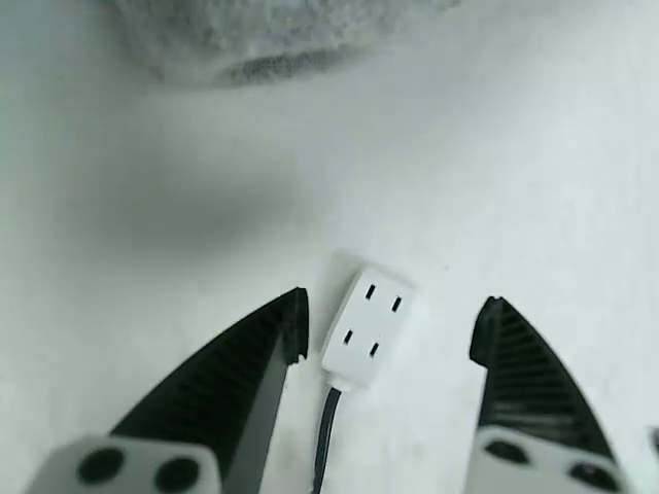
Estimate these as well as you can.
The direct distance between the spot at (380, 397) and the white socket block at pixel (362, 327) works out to 0.037 meters.
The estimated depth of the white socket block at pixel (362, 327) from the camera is 0.227 meters.
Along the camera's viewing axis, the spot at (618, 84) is 0.221 meters out.
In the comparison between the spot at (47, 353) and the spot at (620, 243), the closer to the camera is the spot at (620, 243).
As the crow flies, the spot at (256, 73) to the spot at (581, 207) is 0.176 meters.
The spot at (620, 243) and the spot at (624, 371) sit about 0.058 meters from each other.
